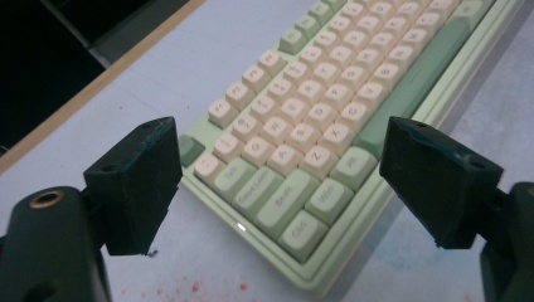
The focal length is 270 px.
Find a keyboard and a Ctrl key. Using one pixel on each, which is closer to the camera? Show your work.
Keyboard: at (375, 59), depth ≈ 18.8 cm
Ctrl key: at (302, 235), depth ≈ 13.6 cm
Compare the depths: 13.6 < 18.8
Closer: Ctrl key
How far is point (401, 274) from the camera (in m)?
0.137
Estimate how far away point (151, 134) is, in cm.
8.8
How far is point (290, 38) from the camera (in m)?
0.221
